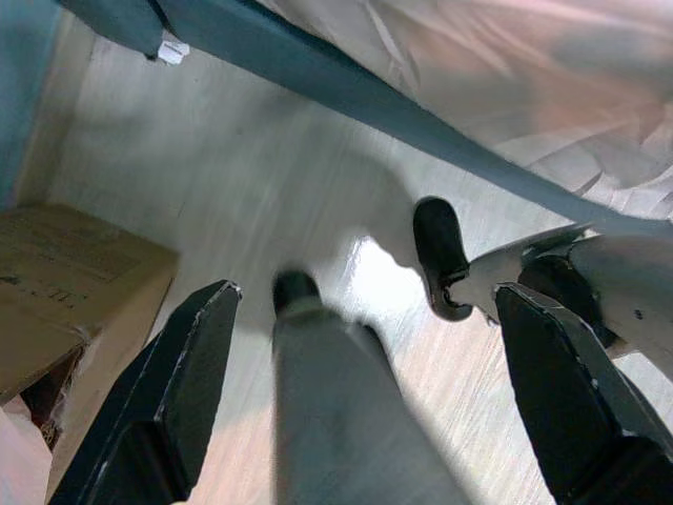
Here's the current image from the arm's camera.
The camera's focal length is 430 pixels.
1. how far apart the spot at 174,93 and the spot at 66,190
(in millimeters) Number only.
198
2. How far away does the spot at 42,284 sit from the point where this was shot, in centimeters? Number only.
37.4
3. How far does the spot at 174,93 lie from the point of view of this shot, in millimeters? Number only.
576
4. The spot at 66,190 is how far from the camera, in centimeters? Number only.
57.7
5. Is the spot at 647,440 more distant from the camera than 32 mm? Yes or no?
Yes.
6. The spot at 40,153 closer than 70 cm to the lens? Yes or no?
Yes.
